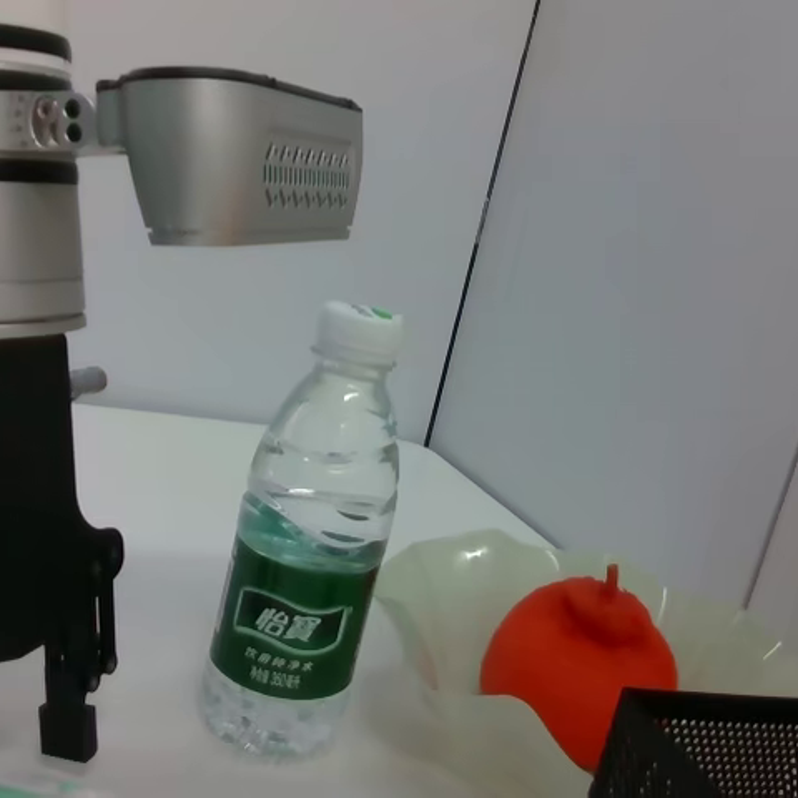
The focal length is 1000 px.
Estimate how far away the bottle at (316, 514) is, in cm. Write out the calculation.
Actual size ≈ 17.9 cm
Edge pixels: (257, 752), (368, 308)
Apparent size = √((368 - 257)² + (752 - 308)²) = 458 px
Distance = focal length · actual size / apparent size = 1000 · 17.9 / 458 = 39.1 cm
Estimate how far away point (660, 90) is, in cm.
69.1
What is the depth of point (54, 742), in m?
0.355
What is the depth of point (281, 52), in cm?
77.4
